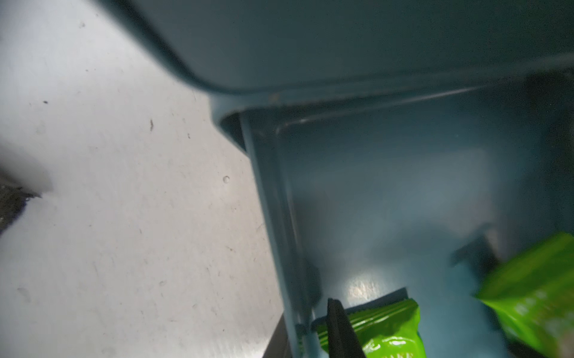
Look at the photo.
As the crow flies, the surface at (476, 190) to the surface at (401, 204) is 4 cm.
Relative to the camera, the surface at (394, 207) sits at a depth of 11 cm.
The photo places the surface at (115, 347) at a depth of 10 cm.
Between the surface at (441, 178) and the surface at (141, 234), the distance is 17 cm.
